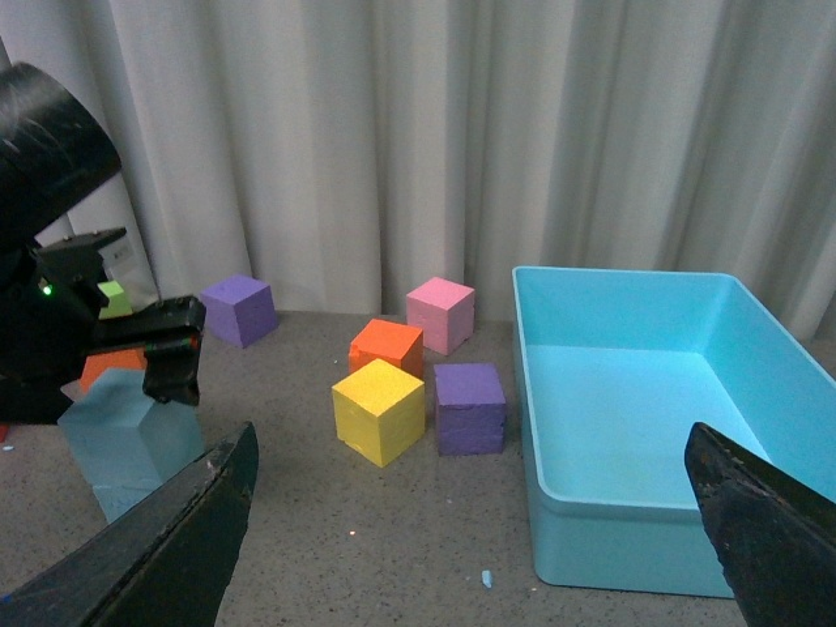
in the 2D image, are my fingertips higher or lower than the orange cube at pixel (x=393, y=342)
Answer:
lower
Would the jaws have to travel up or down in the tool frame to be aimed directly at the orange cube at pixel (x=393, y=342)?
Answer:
down
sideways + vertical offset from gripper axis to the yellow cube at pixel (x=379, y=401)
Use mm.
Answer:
42 mm to the left / 213 mm down
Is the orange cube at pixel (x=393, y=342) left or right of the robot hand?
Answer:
left
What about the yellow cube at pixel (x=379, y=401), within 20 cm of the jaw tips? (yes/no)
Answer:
no
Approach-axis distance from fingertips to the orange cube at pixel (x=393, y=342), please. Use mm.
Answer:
363 mm
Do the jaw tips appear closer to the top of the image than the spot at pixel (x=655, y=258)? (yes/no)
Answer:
no
